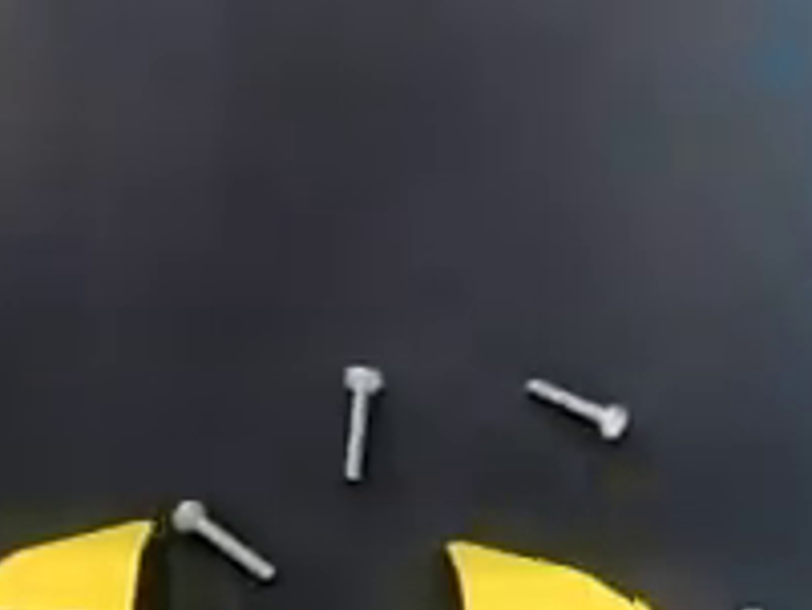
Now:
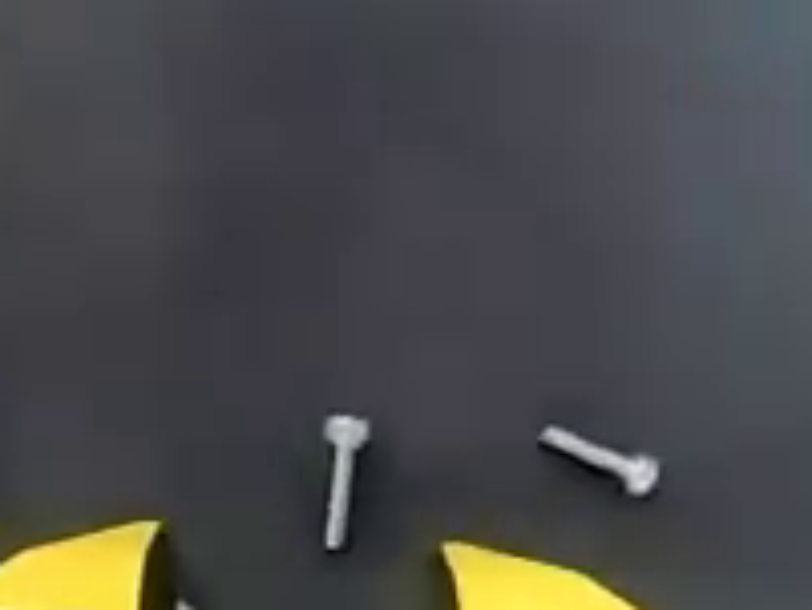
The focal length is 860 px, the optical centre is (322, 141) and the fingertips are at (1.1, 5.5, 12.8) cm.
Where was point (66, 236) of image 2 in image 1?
[111, 231]
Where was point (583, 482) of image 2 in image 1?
[565, 429]
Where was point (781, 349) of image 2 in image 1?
[738, 329]
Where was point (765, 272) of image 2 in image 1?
[721, 262]
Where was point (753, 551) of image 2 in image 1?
[721, 506]
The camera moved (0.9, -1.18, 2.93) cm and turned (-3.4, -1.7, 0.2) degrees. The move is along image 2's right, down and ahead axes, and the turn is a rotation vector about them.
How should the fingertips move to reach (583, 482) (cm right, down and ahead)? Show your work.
In image 1: (565, 429)
Lens distortion: noticeable, but triangulation still works here
Corrected for the turn = (565, 429) rotated by (3.4, 1.7, -0.2) degrees = (589, 375)
Shift in y = 375 − 482 = -107 px
Pixels from centre = 375 − 141 = 234 px
Depth = (focal length × move down − pixels from centre × move ahead) ÷ shift = (860 × (-1.18) − 234 × 2.93) ÷ (-107) = (-1014.8 − 685.62) ÷ (-107) = -1700.42 ÷ (-107) = 15.9 cm
Right of the camera ≈ 5.3 cm
Down from the camera ≈ 6.9 cm
From the fingertips = (right, down, depth) − fingertips = (5.3, 6.9, 15.9) − (1.1, 5.5, 12.8) = (4.2, 1.4, 3.1) cm
Would closing now pinch that exact spot? no
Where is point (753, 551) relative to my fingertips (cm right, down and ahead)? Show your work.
In image 1: (721, 506)
Lens distortion: too large to triangulate
Estimated depth ≈ 15.5 cm
Right of the camera ≈ 9.4 cm
Down from the camera ≈ 8.9 cm
From the fingertips = (right, down, depth) − fingertips = (9.4, 8.9, 15.5) − (1.1, 5.5, 12.8) = (8.3, 3.4, 2.7) cm
Would closing now pinch that exact spot? no
